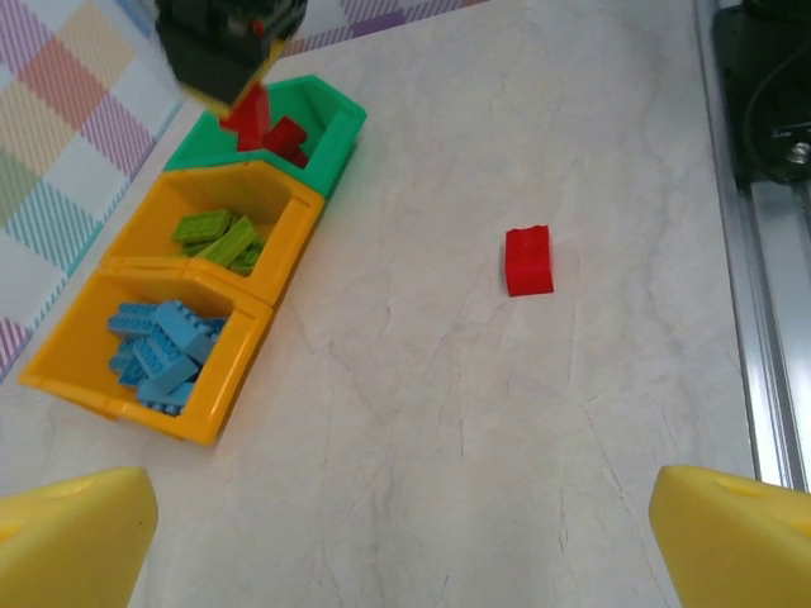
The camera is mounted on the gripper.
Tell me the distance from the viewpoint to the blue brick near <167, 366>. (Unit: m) Roughly 0.386 meters.
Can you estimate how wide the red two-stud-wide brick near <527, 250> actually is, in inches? Maybe 1.3 inches.
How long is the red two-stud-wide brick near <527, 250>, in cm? It comes to about 4.9 centimeters.
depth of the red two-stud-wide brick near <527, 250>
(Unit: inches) Around 14.1 inches.
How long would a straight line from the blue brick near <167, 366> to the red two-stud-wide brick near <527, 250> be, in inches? My estimate is 11.3 inches.
